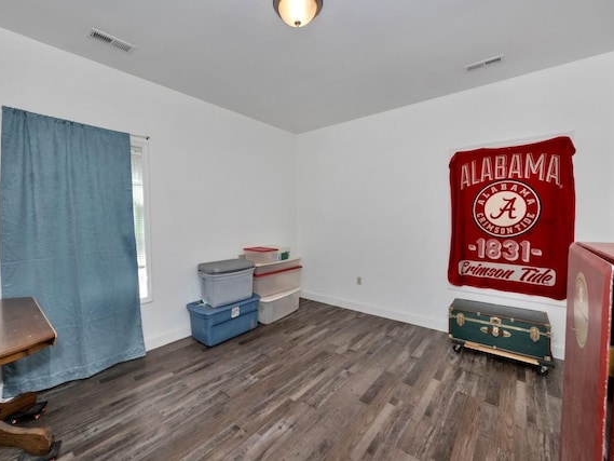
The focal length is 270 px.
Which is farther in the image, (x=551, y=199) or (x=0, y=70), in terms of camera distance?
(x=551, y=199)

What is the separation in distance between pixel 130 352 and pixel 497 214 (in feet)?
12.4

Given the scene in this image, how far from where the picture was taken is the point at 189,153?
9.72 ft

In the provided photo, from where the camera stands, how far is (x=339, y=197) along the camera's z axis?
158 inches

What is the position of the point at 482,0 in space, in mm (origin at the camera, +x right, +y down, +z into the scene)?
(1063, -1396, 1701)

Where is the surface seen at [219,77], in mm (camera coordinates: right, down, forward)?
(-835, -1451, 2570)

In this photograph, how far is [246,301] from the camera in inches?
121

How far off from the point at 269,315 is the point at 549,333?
2689 mm

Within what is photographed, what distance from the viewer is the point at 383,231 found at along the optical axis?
3589 millimetres

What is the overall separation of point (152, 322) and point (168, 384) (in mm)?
777

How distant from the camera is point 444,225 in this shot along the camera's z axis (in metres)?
3.14

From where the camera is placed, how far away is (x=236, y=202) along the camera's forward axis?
3.50 m

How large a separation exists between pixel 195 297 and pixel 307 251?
6.23 ft

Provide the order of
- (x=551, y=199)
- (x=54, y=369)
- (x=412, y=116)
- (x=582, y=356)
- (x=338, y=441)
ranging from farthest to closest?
(x=412, y=116) > (x=551, y=199) > (x=54, y=369) > (x=338, y=441) > (x=582, y=356)

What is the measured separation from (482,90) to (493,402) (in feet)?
9.30

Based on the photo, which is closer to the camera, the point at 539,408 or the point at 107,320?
the point at 539,408

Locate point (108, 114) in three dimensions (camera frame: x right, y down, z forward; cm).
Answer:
(-177, -102, 237)

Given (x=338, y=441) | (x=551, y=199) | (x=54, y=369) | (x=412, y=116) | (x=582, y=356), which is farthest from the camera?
(x=412, y=116)

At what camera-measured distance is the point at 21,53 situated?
193 cm

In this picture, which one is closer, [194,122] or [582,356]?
[582,356]

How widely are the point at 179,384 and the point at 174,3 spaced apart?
106 inches

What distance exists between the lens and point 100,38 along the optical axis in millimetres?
1981

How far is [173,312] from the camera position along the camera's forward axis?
2861mm
